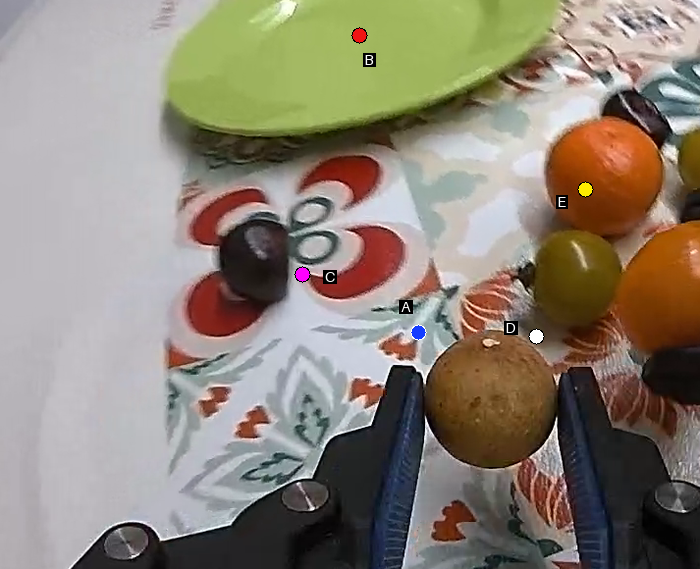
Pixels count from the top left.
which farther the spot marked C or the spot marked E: spot marked C
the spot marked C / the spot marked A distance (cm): 5.1
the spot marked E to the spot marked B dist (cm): 19.2
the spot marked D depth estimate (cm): 17.2
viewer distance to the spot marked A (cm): 18.6
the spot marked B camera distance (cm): 31.4
